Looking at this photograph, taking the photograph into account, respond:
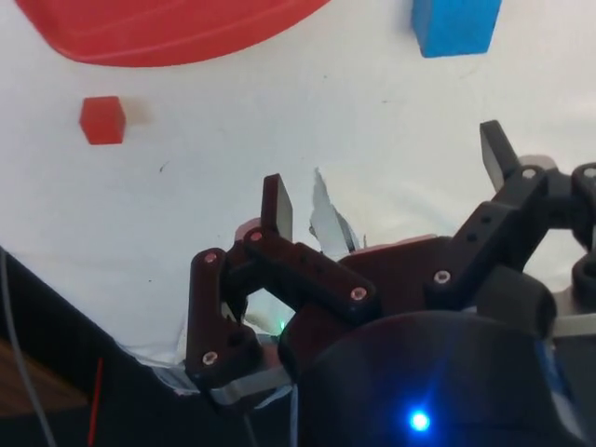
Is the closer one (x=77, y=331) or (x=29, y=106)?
(x=29, y=106)

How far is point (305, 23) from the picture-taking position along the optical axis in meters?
0.447

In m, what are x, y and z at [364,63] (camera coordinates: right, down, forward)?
(0.055, -0.144, 0.482)

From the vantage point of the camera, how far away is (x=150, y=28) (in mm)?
423

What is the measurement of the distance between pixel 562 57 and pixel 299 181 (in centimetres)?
26.6

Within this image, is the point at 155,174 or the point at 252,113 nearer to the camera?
the point at 252,113

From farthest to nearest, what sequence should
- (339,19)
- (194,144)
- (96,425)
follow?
(96,425), (194,144), (339,19)

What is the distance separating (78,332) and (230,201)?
71.7cm

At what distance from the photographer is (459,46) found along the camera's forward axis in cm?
41.5

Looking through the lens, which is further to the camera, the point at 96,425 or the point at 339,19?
the point at 96,425

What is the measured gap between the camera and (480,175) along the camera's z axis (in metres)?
0.606

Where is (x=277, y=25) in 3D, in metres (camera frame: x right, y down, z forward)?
(-0.016, -0.151, 0.413)

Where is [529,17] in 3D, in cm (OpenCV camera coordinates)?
(18.4, -17.3, 45.8)

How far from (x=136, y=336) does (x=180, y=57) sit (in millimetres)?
527

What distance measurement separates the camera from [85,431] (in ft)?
3.586

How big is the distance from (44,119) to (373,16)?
0.299 metres

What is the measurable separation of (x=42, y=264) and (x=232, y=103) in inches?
13.28

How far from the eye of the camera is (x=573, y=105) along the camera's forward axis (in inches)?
21.15

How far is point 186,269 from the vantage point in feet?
2.346

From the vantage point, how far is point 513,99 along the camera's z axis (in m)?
0.526

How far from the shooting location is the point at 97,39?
0.433 meters

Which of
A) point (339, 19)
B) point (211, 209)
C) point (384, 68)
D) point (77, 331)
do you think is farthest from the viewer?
point (77, 331)

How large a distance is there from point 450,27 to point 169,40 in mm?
202
